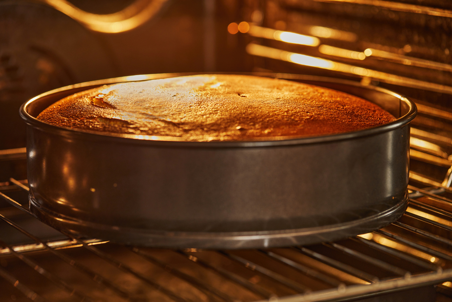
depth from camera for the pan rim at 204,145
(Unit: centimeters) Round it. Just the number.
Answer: 44
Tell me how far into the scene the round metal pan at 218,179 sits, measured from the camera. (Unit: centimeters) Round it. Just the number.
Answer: 45
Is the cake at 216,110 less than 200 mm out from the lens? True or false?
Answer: False.
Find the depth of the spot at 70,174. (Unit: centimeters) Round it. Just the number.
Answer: 47
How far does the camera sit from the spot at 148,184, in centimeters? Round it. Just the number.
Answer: 45
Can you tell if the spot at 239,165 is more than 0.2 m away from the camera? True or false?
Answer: True.
